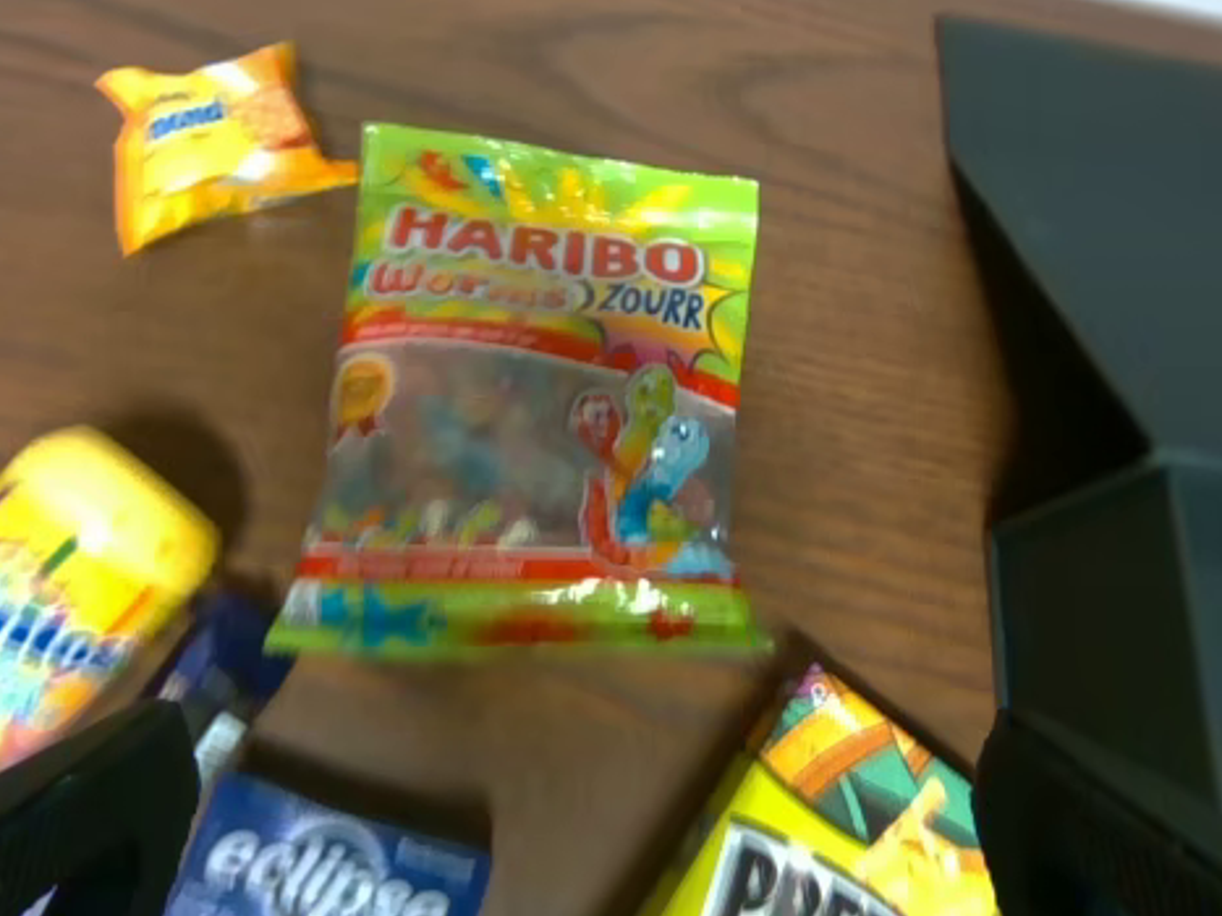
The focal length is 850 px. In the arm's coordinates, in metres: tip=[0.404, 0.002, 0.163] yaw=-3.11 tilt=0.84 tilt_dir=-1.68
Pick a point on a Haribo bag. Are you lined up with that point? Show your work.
Haribo bag: at (524, 524)
Spot straight below the gripper: (483, 770)
Offset right in the picture ≈ 0.006 m
Offset up in the picture ≈ 0.069 m
Picture right, in the arm's axes = (cos(yaw), sin(yaw)) = (cos(-3.11), sin(-3.11)) = (-1.000, -0.032)
Picture up, in the arm's axes = (-sin(yaw), cos(yaw)) = (0.032, -1.000)
Move = offset right * picture right + offset up * picture up = 0.006 * (-1.000, -0.032) + 0.069 * (0.032, -1.000) = (-0.004, -0.069) m
New position = tip + move = (0.404, 0.002) + (-0.004, -0.069) = (0.400, -0.067) m
Distance to move = sqrt((-0.004)^2 + (-0.069)^2) = 0.069 m
Lined up (within 0.02 m)? 0.069 >= 0.02, so no
